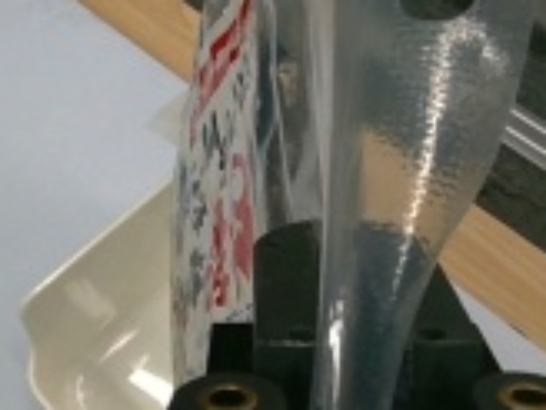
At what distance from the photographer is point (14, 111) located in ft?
1.68

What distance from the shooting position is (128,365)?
0.41 metres

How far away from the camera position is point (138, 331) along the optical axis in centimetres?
42.1

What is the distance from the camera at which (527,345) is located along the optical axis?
43.0 centimetres

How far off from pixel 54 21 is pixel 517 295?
0.39 metres

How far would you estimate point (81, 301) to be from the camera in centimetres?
37.1

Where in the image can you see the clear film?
[367, 171]

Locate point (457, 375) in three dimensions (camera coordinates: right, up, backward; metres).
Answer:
(0.020, -0.018, -0.077)

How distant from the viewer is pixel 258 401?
0.07 meters

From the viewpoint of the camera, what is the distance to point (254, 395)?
7.1cm

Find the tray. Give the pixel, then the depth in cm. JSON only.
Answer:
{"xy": [81, 351], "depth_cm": 39.6}

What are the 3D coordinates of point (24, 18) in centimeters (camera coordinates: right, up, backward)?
(-18.9, 14.2, -55.8)

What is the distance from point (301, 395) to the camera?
0.258 feet
